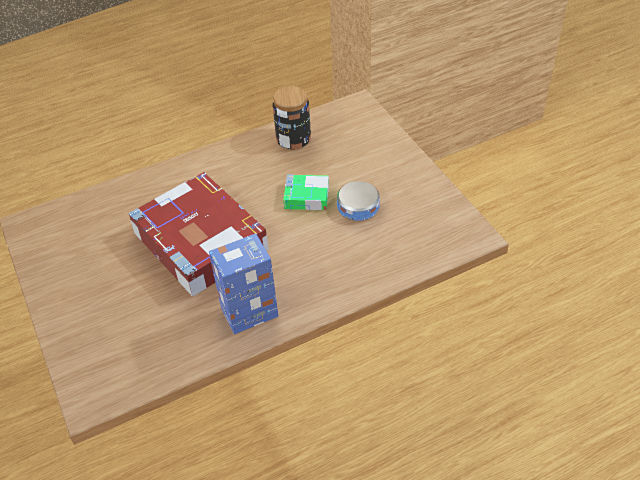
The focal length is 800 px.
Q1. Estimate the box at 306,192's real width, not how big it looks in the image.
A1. 0.09 m wide.

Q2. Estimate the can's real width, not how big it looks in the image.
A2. 0.08 m wide.

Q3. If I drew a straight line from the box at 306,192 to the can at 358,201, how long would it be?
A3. Just about 0.11 m.

